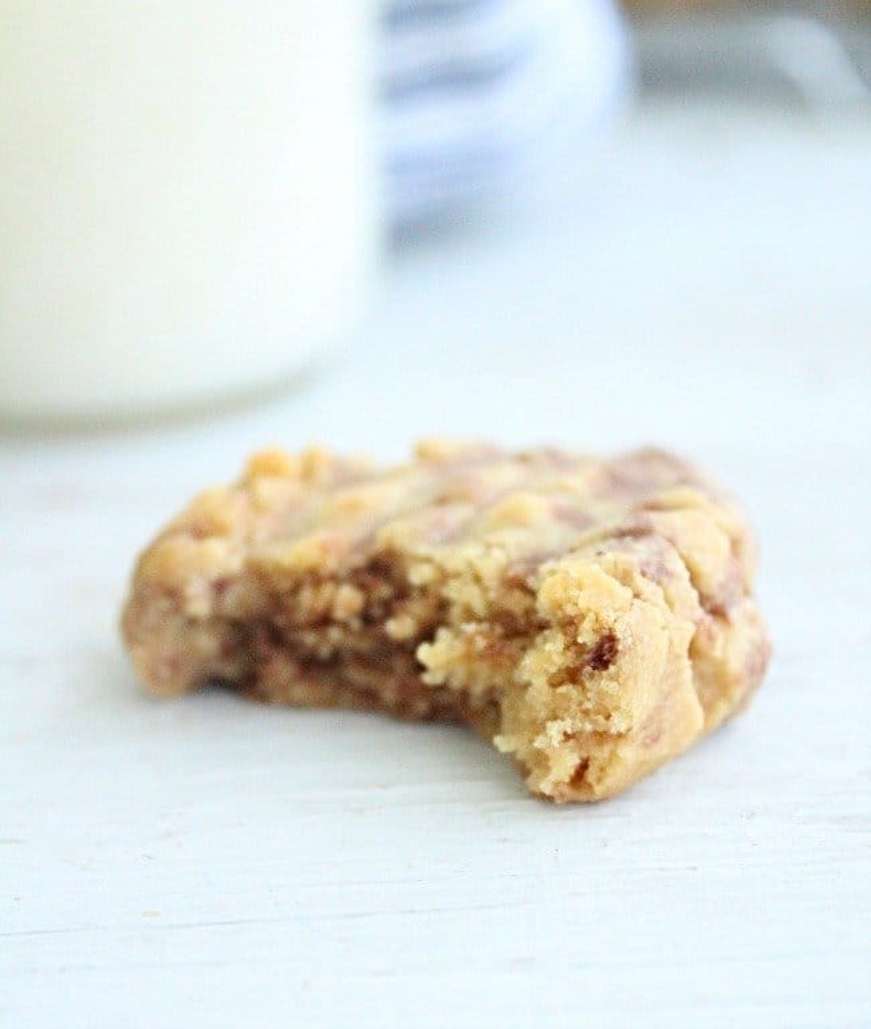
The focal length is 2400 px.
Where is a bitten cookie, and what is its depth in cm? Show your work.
Location: (466, 603)
Edges: (134, 576), (761, 625)
Size in the image = √((761 - 134)² + (625 - 576)²) = 629 px
Physical size ≈ 5.9 cm
Distance from the camera = focal length · physical size / size in the image = 2400 · 5.9 / 629 = 22.5 cm
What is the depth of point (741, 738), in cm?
22.3
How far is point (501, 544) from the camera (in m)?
0.220
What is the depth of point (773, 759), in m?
0.220
